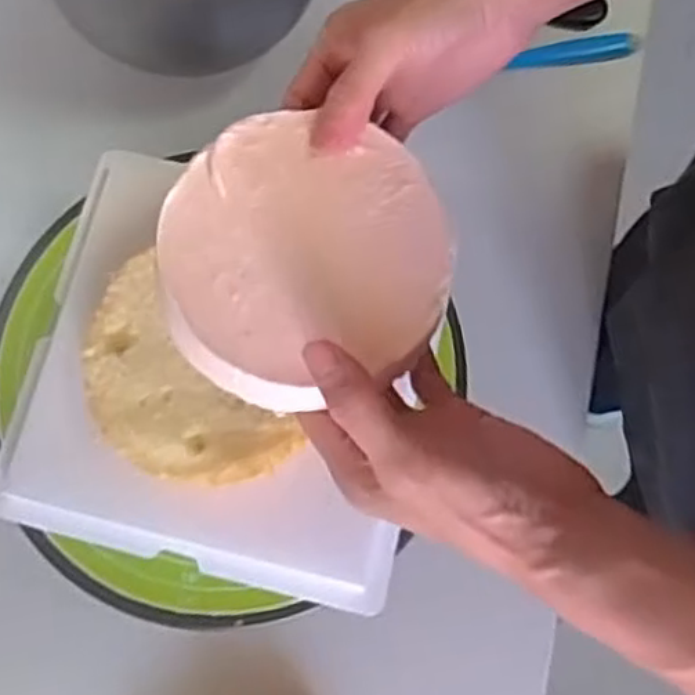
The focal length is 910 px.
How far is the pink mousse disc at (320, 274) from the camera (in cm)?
44.5
